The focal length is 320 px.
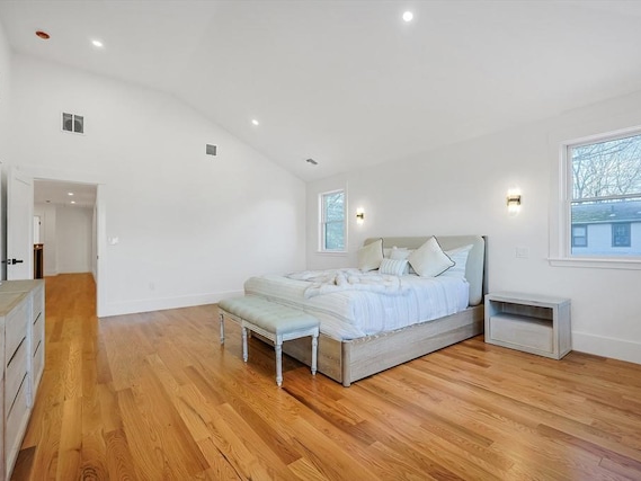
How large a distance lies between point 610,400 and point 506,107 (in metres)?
2.98

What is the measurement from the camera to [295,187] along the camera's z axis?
7210 mm

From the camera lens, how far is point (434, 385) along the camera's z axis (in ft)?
8.47

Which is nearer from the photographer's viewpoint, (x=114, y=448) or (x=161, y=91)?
(x=114, y=448)

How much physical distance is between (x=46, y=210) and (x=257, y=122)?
9.65 m

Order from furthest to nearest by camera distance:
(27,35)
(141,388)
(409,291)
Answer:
(27,35) > (409,291) > (141,388)

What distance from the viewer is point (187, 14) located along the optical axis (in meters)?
3.70

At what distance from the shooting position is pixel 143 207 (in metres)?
5.31

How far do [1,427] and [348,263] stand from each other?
5277 millimetres

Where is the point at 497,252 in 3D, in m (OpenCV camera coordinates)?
(2.26, 0.16, 4.03)

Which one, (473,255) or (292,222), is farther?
(292,222)

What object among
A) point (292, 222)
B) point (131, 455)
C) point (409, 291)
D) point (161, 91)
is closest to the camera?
point (131, 455)

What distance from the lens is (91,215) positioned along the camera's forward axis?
38.5 ft

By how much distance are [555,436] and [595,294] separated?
2.05 m

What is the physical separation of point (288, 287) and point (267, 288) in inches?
16.9

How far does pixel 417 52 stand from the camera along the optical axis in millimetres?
3193

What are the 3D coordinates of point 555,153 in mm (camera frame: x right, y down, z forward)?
(2618, -965, 3503)

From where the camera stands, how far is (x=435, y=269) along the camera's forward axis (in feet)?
13.2

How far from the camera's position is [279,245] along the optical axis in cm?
700

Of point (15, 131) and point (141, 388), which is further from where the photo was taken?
point (15, 131)

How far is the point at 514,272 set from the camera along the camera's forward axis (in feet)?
12.7

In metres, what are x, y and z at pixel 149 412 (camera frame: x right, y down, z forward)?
(-1.18, 1.19, 2.19)

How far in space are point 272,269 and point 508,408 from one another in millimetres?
5273
